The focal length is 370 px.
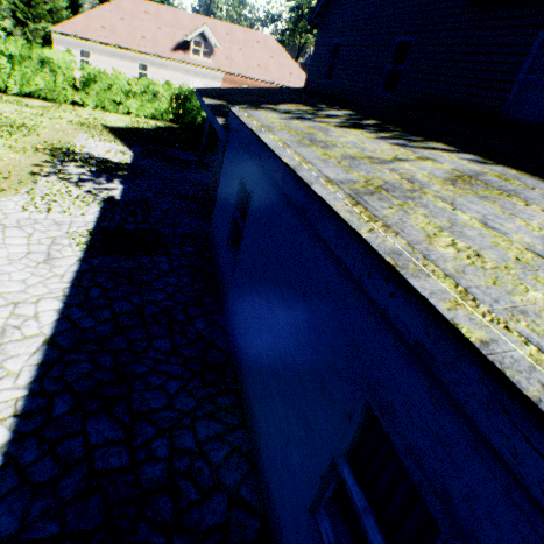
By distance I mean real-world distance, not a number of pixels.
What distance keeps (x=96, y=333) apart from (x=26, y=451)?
6.69 ft

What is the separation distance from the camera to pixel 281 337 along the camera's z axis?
433cm

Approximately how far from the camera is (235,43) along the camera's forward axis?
36.2m

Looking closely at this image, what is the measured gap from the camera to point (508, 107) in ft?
24.4

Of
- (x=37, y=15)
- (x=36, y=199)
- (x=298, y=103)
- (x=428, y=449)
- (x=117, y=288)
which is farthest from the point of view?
(x=37, y=15)

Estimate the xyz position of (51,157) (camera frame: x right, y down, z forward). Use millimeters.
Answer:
(-7787, -4043, 12529)

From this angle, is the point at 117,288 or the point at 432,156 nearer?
the point at 432,156

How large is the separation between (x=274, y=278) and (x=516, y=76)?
6.66m

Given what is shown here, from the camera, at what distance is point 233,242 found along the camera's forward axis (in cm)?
756

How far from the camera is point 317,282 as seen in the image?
356 cm

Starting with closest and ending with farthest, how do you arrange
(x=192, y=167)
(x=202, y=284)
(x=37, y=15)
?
(x=202, y=284) < (x=192, y=167) < (x=37, y=15)

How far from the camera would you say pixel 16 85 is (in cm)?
2042

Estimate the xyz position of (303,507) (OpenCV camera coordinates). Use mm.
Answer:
(270, 2085, 3523)

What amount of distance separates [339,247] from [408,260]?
81 cm

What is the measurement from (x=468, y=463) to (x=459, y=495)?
0.18m

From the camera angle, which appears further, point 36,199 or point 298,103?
point 298,103

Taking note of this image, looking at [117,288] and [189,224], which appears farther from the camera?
[189,224]

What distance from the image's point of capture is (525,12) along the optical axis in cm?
710

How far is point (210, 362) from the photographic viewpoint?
239 inches

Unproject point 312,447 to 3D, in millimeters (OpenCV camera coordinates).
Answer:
(348, 1531, 3430)

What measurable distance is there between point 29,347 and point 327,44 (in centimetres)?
1588

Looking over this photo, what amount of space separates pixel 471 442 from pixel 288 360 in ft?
7.63

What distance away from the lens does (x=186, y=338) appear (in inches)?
253
